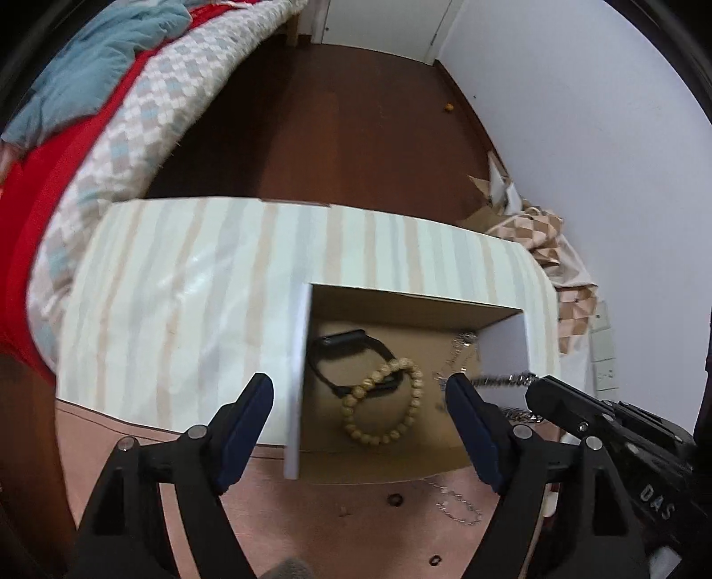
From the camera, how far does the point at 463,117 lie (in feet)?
3.999

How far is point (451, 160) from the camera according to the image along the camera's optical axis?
1.027 metres

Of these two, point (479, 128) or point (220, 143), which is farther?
point (479, 128)

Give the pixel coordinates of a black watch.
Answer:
(347,352)

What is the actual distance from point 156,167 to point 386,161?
0.825 meters

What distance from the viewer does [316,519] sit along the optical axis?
0.174m

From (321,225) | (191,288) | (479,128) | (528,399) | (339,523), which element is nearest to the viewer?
(528,399)

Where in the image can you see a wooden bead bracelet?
[383,401]

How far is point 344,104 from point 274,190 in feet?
2.079

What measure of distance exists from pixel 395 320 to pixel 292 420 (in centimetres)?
12.0

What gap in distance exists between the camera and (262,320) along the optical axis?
219 millimetres

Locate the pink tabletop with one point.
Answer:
(134, 428)

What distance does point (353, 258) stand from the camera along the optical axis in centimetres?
25.6

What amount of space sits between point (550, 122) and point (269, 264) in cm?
112.8

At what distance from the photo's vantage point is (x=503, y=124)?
95.1 cm

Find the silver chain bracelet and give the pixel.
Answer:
(503,381)

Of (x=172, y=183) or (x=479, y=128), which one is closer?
(x=172, y=183)

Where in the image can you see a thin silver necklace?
(459, 356)

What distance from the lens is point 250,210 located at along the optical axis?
0.815ft

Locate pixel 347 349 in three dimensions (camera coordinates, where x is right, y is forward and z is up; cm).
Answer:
(-0.9, 22.6, -3.9)

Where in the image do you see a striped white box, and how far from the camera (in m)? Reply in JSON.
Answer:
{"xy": [187, 285], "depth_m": 0.211}

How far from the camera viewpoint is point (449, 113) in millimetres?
1194

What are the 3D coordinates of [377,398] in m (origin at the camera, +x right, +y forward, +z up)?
(0.016, 0.218, -0.080)
